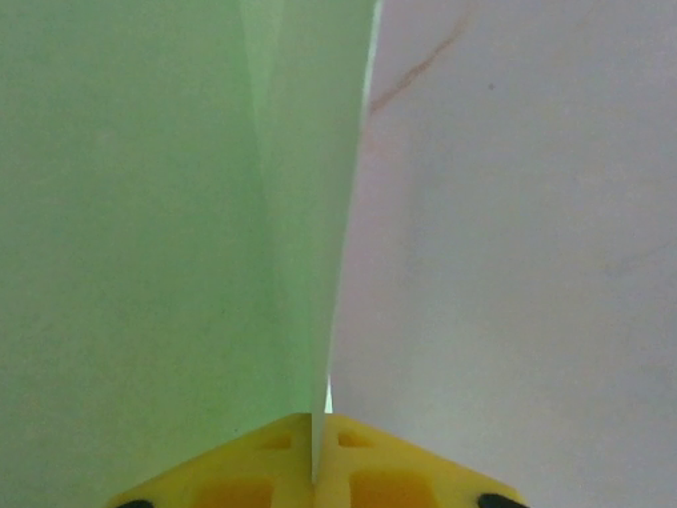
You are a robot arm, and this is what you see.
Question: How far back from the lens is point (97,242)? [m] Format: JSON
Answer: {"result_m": 0.127}

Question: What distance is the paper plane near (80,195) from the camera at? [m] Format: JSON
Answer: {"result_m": 0.125}

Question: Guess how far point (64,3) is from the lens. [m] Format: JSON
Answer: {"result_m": 0.118}

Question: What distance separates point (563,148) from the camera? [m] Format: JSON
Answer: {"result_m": 0.105}

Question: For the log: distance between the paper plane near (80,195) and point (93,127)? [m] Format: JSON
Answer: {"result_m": 0.017}

